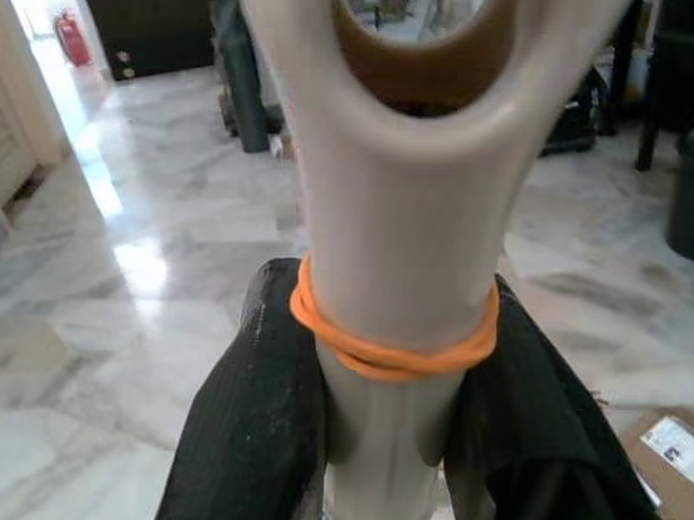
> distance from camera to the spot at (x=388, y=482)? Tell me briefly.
Roughly 3.2 in.
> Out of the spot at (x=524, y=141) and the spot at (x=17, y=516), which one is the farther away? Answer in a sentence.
It would be the spot at (x=17, y=516).
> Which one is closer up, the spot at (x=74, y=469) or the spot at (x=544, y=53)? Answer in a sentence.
The spot at (x=544, y=53) is closer to the camera.
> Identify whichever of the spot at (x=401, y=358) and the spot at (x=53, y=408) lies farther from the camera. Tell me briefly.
The spot at (x=53, y=408), by depth.
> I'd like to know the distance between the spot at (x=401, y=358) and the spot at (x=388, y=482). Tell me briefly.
Best guess: 1.2 in.
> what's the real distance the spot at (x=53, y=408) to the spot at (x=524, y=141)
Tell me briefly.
About 50.3 in apart.
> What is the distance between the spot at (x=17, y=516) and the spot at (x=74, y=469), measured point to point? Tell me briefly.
About 4.3 in.
